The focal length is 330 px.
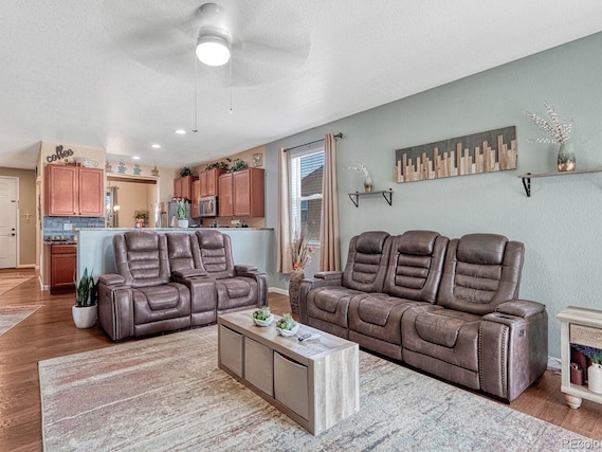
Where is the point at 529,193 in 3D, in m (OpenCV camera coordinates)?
(2.05, -0.29, 3.08)

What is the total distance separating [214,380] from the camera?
252 cm

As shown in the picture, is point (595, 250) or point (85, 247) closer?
point (595, 250)

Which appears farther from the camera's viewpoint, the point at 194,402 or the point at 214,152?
the point at 214,152

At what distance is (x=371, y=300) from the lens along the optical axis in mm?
3153

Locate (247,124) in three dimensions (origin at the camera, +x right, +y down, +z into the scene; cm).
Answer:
(-80, -150, 492)

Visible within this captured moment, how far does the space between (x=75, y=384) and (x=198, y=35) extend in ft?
9.06

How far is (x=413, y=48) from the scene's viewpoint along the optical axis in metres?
2.87

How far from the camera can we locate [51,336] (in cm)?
352

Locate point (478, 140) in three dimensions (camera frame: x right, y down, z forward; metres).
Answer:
(1.76, -0.85, 3.38)

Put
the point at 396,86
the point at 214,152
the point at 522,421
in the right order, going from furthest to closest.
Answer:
the point at 214,152 → the point at 396,86 → the point at 522,421

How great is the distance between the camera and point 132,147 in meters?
6.24

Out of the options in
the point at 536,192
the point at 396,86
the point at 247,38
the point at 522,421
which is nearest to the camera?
the point at 522,421

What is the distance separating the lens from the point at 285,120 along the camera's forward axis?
4.76m

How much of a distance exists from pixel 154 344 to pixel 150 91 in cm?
270

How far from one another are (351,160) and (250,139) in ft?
6.75

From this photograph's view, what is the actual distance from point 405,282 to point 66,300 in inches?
203

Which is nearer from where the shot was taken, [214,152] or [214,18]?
[214,18]

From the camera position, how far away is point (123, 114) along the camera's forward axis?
14.3ft

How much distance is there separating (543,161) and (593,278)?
104cm

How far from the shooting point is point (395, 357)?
2.85 meters

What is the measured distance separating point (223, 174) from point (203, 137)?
1.45m

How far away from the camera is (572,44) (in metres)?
2.84
